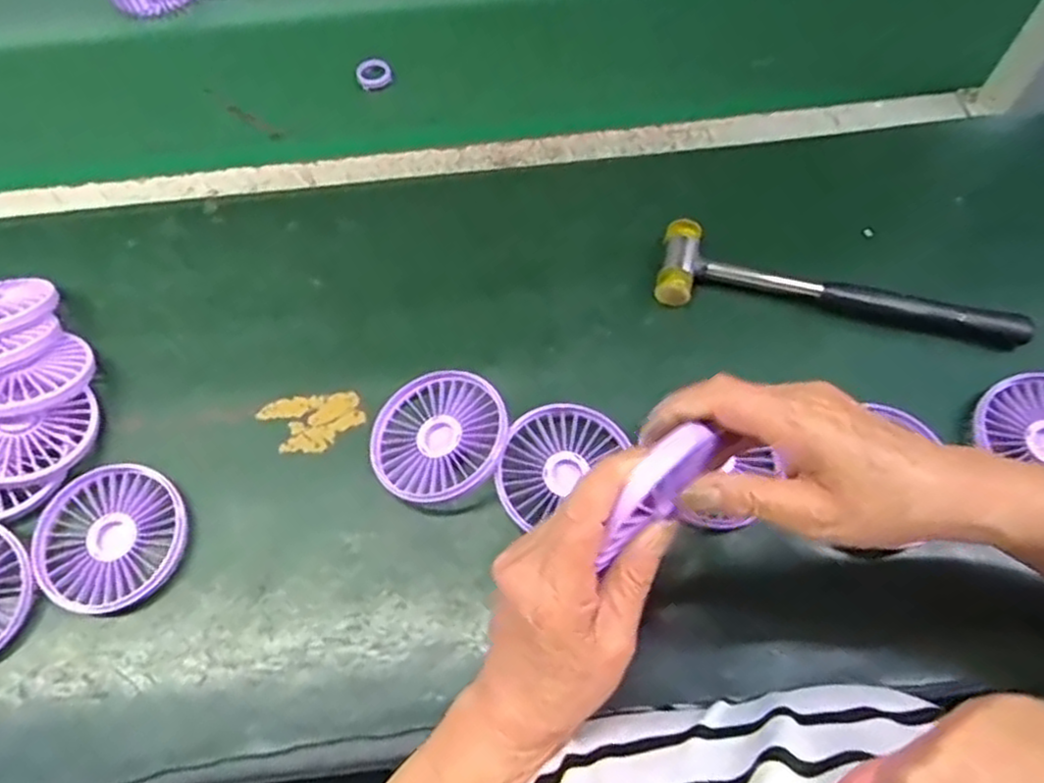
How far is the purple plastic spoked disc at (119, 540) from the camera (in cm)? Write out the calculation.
Edge pixels: (31, 539), (188, 539)
Actual span across the view ≈ 9.6 cm
Span in the image = 188 - 31 = 157 px
Focal length ≈ 740 px
Distance = focal length * actual span / span in the image = 740 * 9.6 / 157 = 45.2 cm
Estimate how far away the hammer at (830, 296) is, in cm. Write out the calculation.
Edge pixels: (657, 273), (1033, 322)
Actual span across the view ≈ 26.2 cm
Span in the image = sqrt((1033 - 657)^2 + (322 - 273)^2) = 379 px
Distance = focal length * actual span / span in the image = 740 * 26.2 / 379 = 51.2 cm
